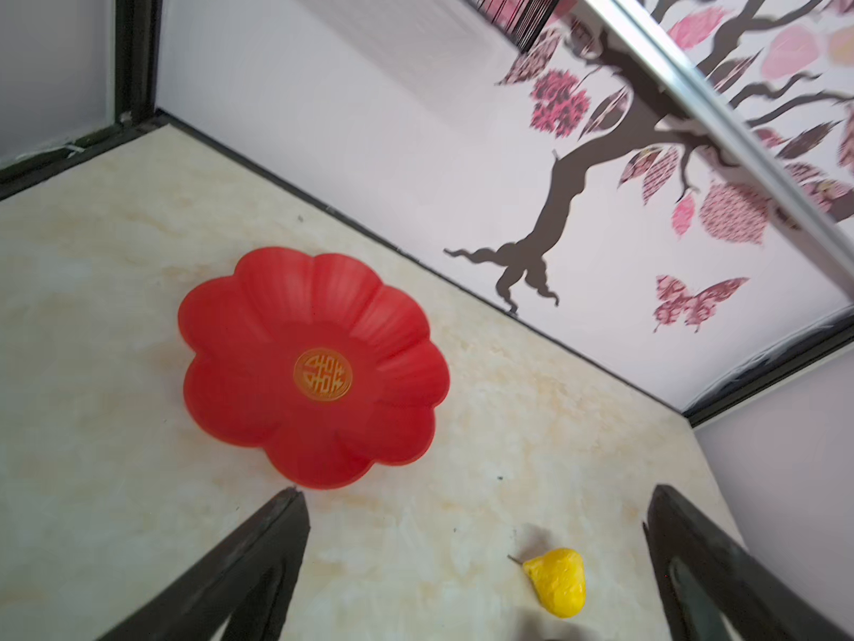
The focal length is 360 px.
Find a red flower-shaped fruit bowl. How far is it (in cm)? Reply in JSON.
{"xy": [309, 366], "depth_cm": 38.3}
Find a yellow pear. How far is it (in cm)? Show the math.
Location: (557, 581)
Edges: (537, 595), (584, 572)
Apparent span = sqrt((584 - 537)^2 + (595 - 572)^2) = 52 px
Actual span ≈ 5.2 cm
Distance from the camera = focal length * actual span / apparent span = 360 * 5.2 / 52 = 36.0 cm
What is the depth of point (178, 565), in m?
0.238
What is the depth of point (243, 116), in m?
0.500
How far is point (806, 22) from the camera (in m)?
0.435
